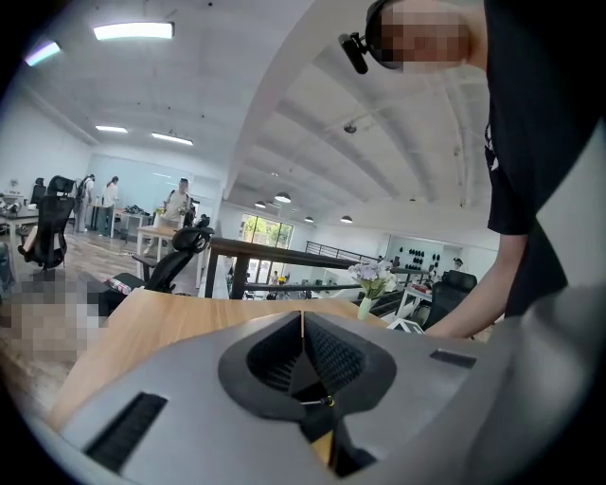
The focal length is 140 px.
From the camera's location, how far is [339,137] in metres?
3.006

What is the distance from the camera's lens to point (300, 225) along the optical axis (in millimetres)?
6555

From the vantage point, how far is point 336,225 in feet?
21.391

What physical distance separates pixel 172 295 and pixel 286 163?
4.883m

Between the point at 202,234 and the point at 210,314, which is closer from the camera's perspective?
the point at 210,314

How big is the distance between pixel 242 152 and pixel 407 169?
13.453ft

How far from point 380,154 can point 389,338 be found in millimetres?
4321

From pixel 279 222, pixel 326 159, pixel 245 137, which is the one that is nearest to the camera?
pixel 245 137

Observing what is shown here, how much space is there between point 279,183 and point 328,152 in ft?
9.242

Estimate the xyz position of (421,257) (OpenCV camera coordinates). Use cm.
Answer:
(475.3, 61.5, 471.7)

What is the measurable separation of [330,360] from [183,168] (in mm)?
5923

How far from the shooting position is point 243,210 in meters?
5.894

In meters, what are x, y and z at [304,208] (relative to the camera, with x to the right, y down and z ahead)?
(0.094, -1.534, 6.550)

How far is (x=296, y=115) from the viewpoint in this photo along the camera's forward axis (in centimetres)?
251.6

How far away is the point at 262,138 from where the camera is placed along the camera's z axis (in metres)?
3.387

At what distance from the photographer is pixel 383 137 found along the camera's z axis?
251.2 cm

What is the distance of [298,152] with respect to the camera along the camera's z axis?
3.827m

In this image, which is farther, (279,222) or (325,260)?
(279,222)

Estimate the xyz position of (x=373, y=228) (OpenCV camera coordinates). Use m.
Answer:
(2.926, -0.536, 5.520)

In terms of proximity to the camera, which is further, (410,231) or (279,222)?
(279,222)

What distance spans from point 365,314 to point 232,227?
6154 millimetres

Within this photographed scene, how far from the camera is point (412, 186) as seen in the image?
3867 millimetres

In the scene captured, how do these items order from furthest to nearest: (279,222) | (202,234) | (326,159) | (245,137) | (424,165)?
(279,222)
(326,159)
(424,165)
(245,137)
(202,234)
